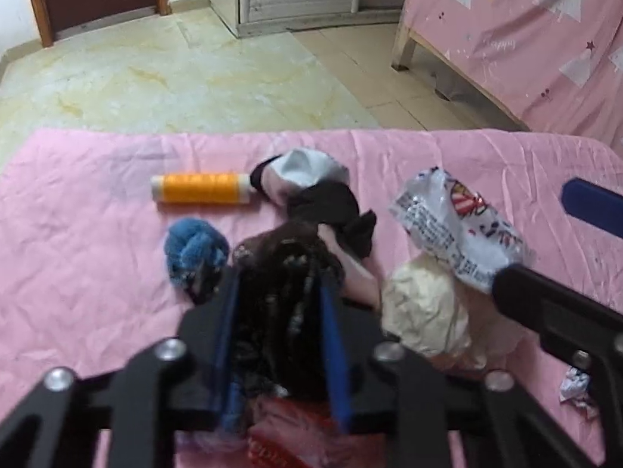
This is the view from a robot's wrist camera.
In reality, the blue yarn ball is 29 millimetres wide.
The distance between the camera and the pink bedsheet at pixel column 62, row 281 comes out to 172 millimetres.
The scene depth at the blue yarn ball is 160 millimetres.
